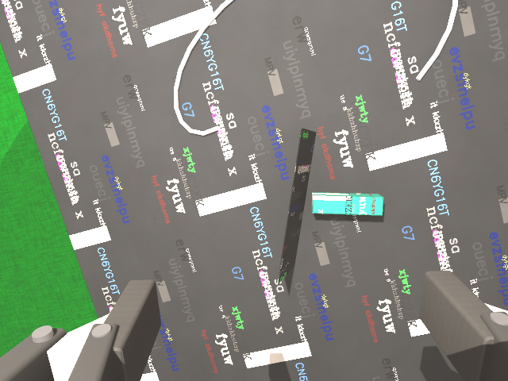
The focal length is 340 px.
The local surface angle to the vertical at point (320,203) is 90 degrees.
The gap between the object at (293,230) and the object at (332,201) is 0.5 cm.
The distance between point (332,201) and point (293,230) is 4.3 cm.
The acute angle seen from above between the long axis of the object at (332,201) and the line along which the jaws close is 2 degrees.
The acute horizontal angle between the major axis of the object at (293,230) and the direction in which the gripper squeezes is 80 degrees.
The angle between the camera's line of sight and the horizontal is 80 degrees.
